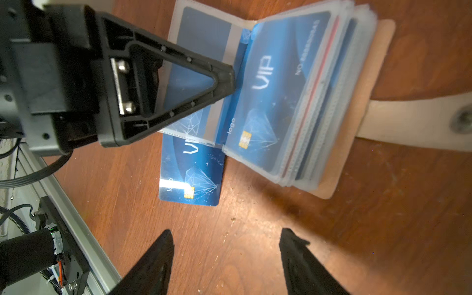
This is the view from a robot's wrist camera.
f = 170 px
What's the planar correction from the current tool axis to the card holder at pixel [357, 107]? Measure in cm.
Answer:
right: 7.8, up: 6.2
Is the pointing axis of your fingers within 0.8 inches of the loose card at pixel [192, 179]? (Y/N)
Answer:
N.
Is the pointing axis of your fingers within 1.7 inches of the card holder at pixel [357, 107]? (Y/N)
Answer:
N.
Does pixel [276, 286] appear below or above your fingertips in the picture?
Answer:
Below.
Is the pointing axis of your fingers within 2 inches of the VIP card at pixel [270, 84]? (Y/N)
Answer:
N.
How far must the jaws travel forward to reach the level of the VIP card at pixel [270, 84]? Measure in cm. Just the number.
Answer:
4.3
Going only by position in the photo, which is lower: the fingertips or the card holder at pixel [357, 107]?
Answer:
The fingertips.
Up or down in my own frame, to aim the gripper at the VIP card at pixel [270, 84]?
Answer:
up
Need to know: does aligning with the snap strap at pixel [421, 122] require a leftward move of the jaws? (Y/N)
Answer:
N.
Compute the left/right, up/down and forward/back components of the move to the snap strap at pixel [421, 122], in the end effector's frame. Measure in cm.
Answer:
right: 10.4, up: 5.8, forward: 2.3
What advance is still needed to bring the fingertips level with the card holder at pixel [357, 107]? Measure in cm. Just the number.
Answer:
3.8
